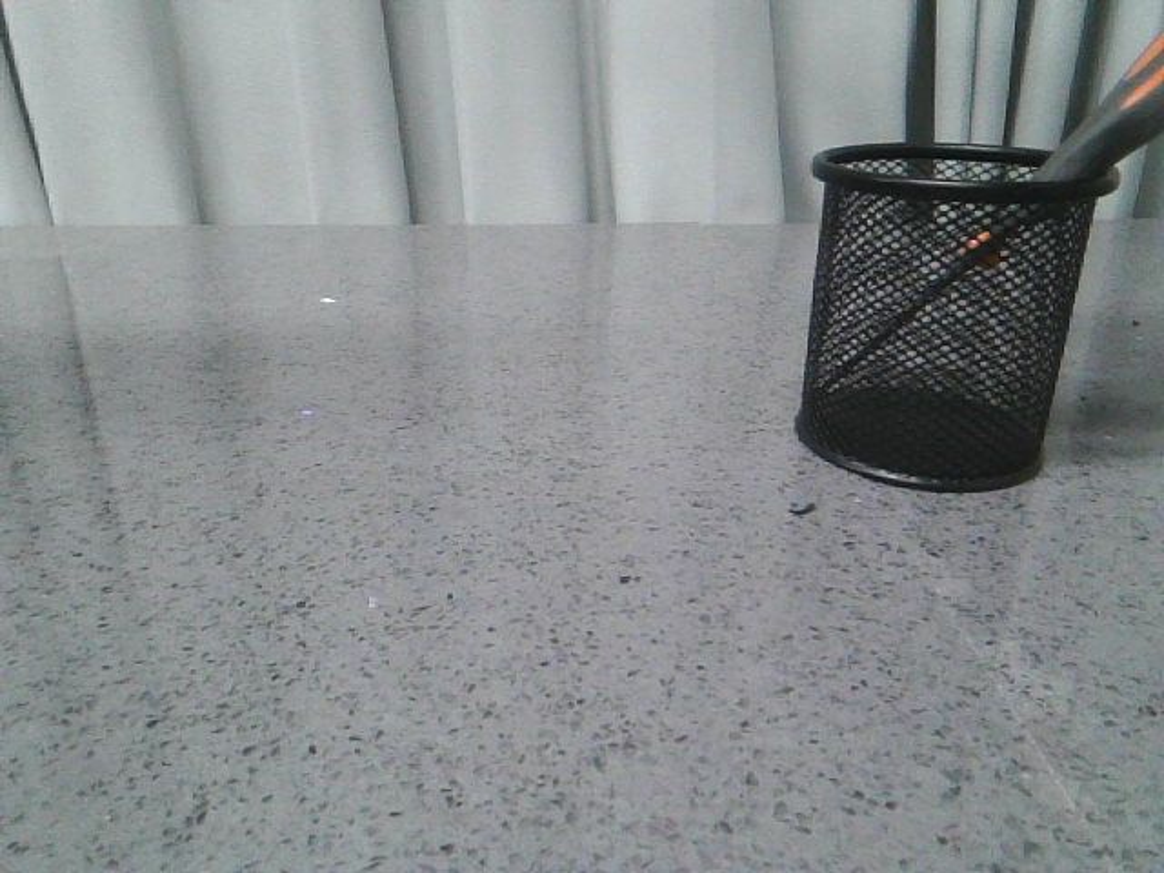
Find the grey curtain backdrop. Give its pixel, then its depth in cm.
(113, 111), 63.7 cm
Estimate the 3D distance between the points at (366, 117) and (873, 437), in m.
0.49
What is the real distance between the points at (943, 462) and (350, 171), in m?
0.51
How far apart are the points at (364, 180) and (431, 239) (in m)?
0.08
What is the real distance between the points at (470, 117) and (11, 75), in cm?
32.7
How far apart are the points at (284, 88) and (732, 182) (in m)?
0.35
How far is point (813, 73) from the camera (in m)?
0.68
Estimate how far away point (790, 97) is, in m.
0.69
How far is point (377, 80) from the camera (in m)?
0.64
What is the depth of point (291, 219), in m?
0.71
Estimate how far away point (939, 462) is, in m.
0.28
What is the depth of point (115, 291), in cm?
68.7
